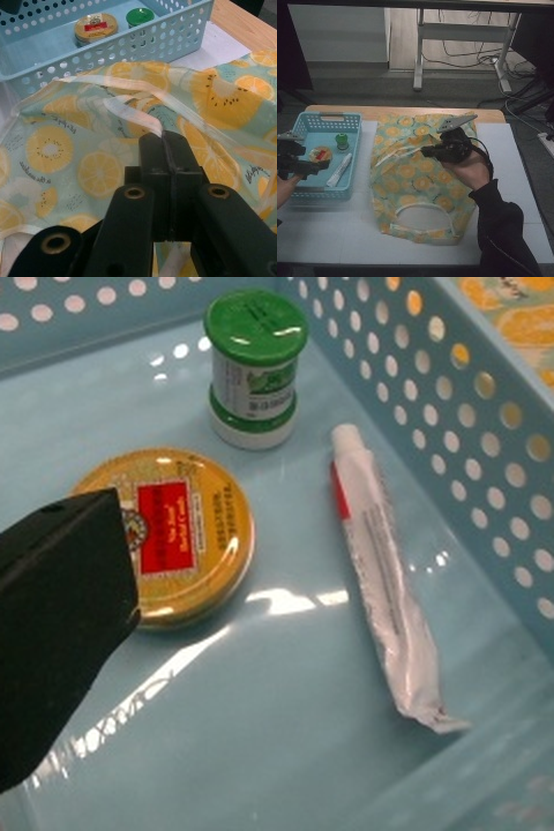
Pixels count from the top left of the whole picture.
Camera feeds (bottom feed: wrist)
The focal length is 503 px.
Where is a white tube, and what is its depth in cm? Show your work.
Location: (382, 573)
Edge pixels: (360, 591), (405, 576)
Span in the image = √((405 − 360)² + (591 − 576)²) = 47 px
Actual span ≈ 1.8 cm
Depth = focal length × actual span / span in the image = 503 × 1.8 / 47 = 19.3 cm
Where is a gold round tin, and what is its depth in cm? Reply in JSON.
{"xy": [183, 531], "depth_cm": 18.3}
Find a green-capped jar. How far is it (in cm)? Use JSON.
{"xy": [254, 365], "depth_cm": 18.6}
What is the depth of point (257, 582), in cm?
20.4
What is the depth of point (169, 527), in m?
0.183
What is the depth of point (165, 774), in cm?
17.1
